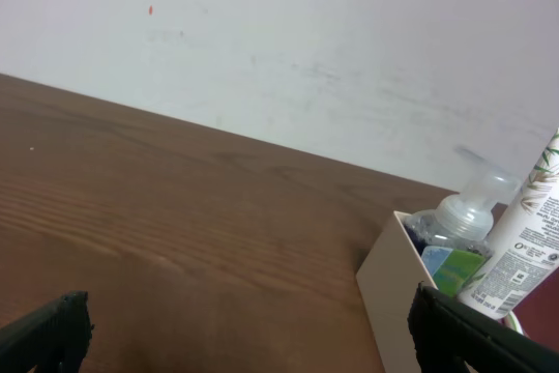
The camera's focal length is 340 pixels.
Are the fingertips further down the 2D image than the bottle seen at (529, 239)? Yes.
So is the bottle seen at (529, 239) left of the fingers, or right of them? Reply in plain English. Measured against the claw, the bottle seen at (529, 239) lies right.
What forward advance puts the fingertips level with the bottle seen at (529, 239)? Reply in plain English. The fingertips would draw even with the bottle seen at (529, 239) after a forward move of 16.7 centimeters.
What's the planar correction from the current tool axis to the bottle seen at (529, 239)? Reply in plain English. The sideways and vertical offset from the gripper's axis to the bottle seen at (529, 239) is 24.6 centimeters to the right and 9.4 centimeters down.
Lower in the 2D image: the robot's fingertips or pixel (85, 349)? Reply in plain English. In the 2D image, pixel (85, 349) appears lower than the robot's fingertips.
